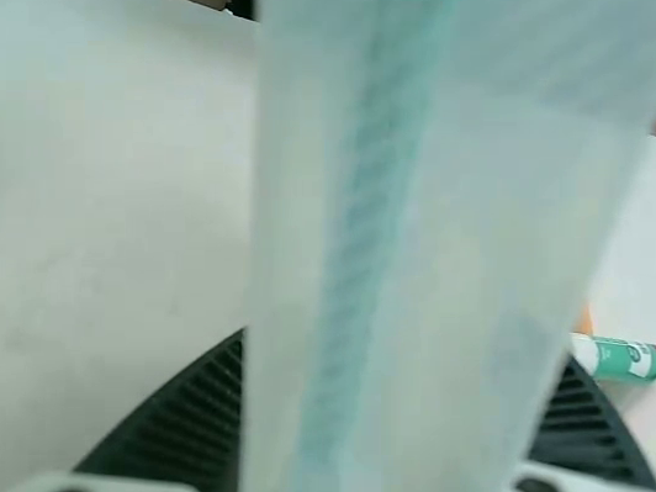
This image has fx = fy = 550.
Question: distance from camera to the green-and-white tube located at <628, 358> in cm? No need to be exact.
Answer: The green-and-white tube located at <628, 358> sits about 24cm away.

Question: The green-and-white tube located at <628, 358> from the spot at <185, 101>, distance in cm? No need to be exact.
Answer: About 31cm apart.

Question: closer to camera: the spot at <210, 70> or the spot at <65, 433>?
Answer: The spot at <65, 433> is nearer the lens.

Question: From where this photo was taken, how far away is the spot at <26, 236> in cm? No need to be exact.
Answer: The camera is 29cm from the spot at <26, 236>.

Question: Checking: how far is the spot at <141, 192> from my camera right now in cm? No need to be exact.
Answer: About 32cm from the camera.

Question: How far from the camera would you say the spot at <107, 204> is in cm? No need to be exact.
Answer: It's 31cm away.

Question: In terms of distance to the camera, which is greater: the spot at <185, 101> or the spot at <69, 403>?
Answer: The spot at <185, 101> is more distant.

